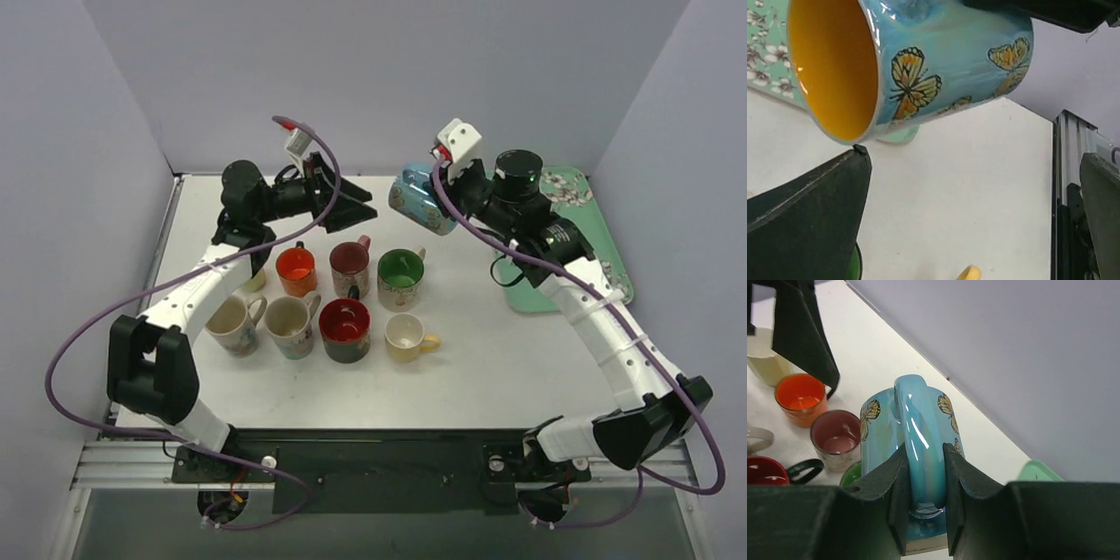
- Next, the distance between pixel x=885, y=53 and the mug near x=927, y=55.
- approx 2.2 cm
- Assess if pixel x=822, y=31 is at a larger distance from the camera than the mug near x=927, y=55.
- yes
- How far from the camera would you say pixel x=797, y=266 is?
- 10.2 cm.
